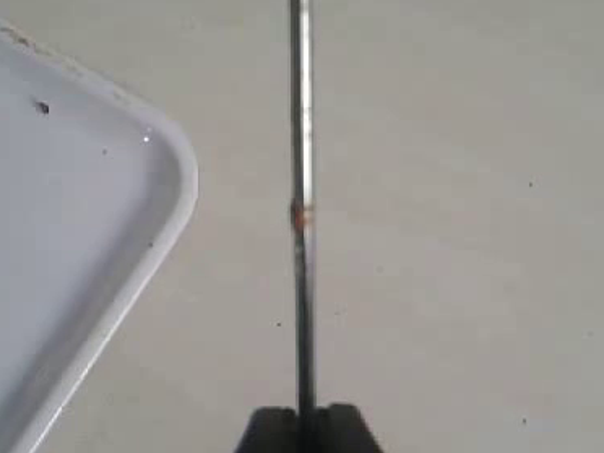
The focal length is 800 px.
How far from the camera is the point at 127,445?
0.261 metres

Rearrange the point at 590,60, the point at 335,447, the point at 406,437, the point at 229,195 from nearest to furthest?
the point at 335,447
the point at 406,437
the point at 229,195
the point at 590,60

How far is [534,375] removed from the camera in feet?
0.899

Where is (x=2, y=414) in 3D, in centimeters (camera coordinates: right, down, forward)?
(-9.8, 6.1, 26.0)

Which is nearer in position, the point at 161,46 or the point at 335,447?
the point at 335,447

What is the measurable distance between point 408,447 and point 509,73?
0.144 m

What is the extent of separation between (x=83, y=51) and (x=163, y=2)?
1.40 inches

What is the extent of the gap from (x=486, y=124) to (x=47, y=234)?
0.537ft

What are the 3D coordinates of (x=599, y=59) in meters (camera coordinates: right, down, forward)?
(0.114, -0.064, 0.310)

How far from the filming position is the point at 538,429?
26.9cm

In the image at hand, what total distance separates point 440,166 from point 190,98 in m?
0.096

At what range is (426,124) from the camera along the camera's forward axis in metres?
0.299

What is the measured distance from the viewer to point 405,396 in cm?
27.0

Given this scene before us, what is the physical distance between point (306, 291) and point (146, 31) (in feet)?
0.381

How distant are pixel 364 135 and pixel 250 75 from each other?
0.048 m

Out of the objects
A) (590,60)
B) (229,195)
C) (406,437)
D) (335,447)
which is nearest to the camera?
(335,447)

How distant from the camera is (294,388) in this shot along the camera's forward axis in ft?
0.882

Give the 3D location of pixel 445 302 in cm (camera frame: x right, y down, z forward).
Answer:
(5.0, 2.7, 28.0)

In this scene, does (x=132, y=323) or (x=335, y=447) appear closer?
(x=335, y=447)

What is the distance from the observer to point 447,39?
309 mm

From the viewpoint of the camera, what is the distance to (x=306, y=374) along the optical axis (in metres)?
0.271

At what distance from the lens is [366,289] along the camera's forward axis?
280mm

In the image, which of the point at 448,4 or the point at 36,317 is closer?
the point at 36,317
